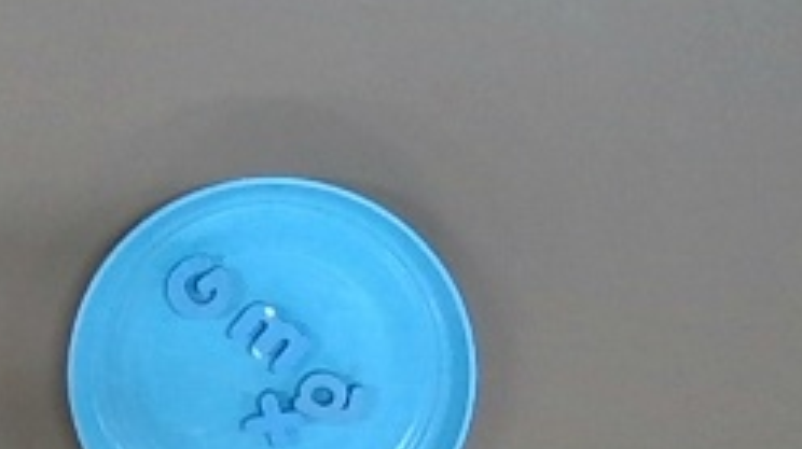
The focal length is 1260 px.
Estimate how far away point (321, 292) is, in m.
0.618
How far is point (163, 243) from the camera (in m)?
0.609
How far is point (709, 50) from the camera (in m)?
0.599
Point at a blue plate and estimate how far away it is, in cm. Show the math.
Pixel: (276, 373)
Opposite edges: (69, 374), (473, 374)
Size in the image = 473 - 69 = 404 px
Physical size ≈ 19.6 cm
Depth = focal length × physical size / size in the image = 1260 × 19.6 / 404 = 61.1 cm
